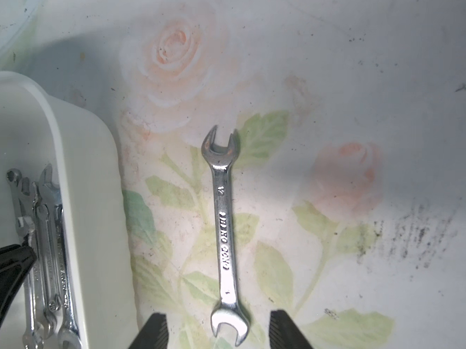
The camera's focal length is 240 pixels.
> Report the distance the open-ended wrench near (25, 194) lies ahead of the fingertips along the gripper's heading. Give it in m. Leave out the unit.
0.146
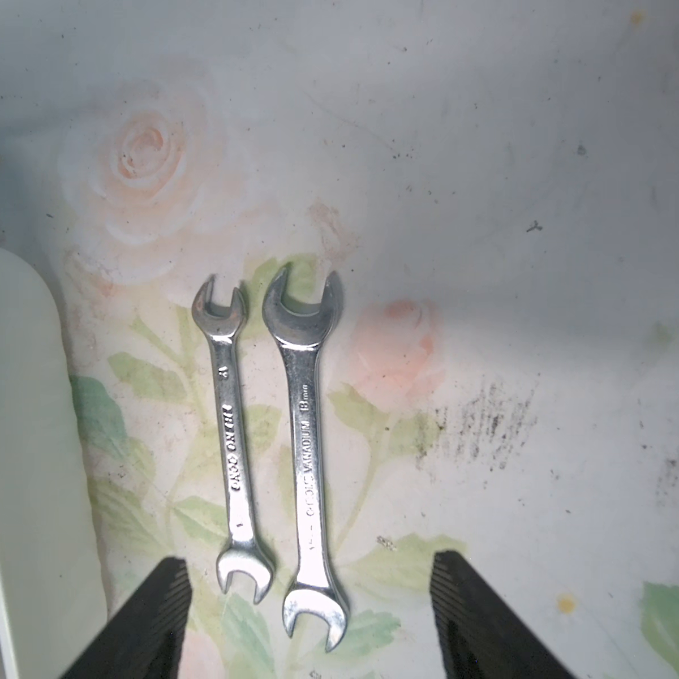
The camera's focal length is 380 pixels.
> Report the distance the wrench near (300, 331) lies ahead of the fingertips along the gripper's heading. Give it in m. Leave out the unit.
0.103
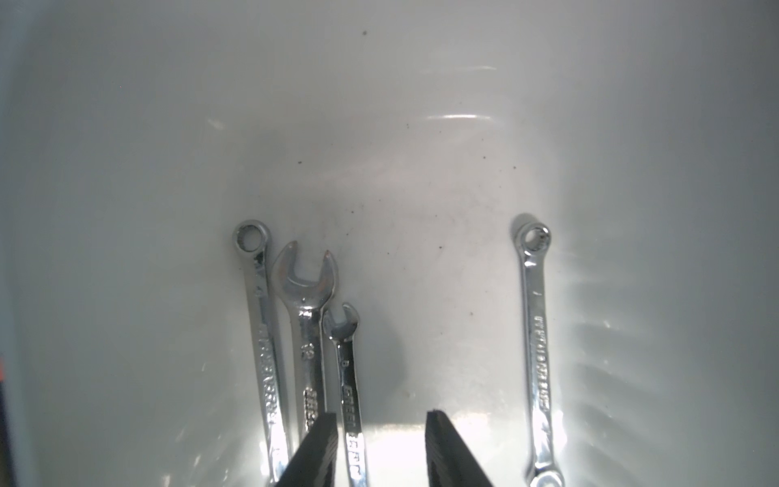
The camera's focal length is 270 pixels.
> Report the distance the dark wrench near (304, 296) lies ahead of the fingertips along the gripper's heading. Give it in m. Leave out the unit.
0.031
